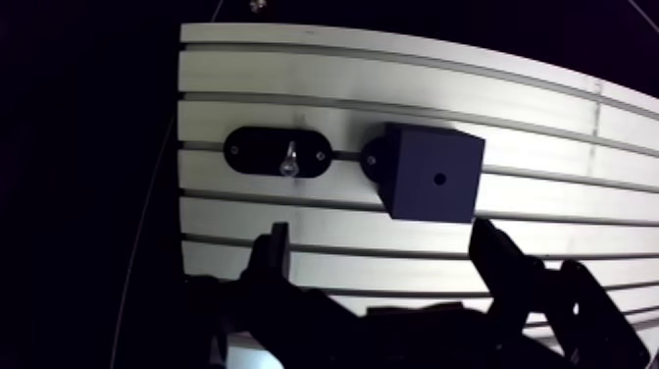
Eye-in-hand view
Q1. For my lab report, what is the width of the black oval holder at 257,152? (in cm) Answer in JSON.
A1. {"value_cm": 4.6}

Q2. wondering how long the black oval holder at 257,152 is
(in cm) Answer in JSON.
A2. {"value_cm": 10.7}

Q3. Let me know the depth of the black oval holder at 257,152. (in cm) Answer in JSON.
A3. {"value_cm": 35.0}

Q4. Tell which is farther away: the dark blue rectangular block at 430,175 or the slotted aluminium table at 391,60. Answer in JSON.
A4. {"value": "slotted aluminium table"}

